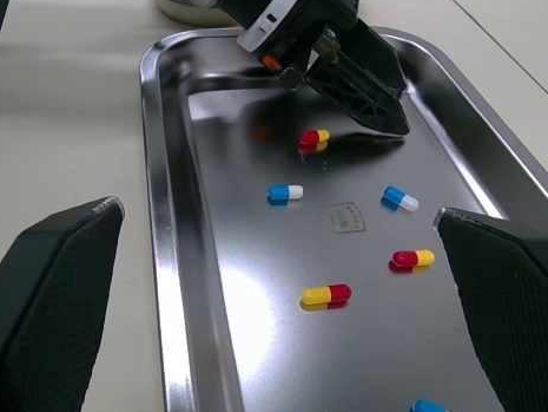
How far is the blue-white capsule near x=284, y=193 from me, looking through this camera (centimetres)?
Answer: 24.0
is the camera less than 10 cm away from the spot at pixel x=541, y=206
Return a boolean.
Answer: false
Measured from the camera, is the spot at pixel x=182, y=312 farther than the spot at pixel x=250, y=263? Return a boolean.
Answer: false
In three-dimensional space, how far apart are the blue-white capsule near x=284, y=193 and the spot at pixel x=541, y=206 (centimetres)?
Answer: 13.3
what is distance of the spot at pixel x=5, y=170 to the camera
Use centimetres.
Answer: 23.7
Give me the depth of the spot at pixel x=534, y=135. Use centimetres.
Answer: 31.0
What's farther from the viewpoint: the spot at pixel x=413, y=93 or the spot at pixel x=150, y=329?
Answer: spot at pixel x=413, y=93
